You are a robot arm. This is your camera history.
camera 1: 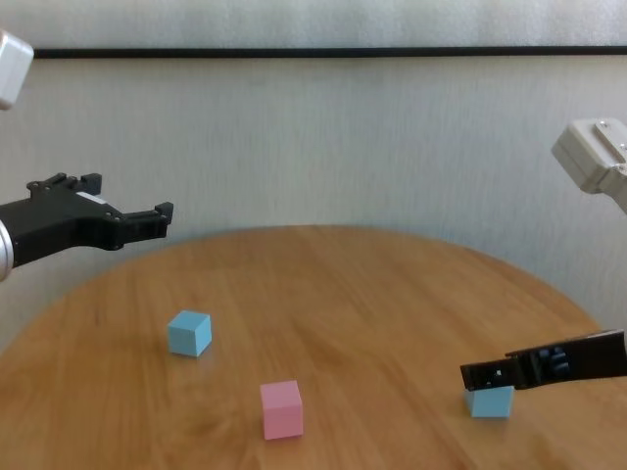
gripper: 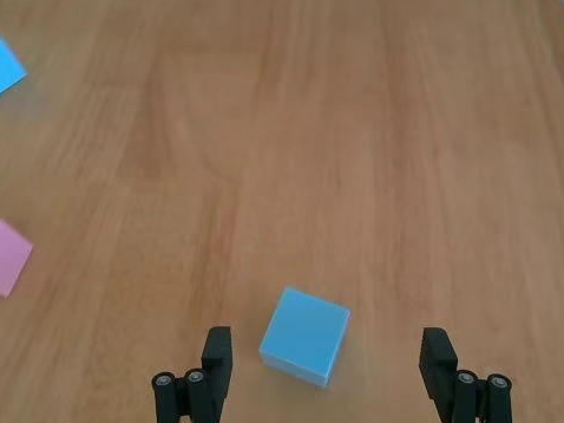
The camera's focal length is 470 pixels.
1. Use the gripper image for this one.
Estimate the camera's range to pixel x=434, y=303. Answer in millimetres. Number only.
228
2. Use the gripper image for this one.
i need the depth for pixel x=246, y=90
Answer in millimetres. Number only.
306
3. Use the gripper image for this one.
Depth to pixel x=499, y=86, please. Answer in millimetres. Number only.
293
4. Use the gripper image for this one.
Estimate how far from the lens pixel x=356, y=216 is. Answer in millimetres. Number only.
254
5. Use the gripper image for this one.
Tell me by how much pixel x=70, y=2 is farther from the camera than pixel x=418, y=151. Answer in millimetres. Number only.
89
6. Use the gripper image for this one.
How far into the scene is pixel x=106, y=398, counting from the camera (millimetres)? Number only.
216
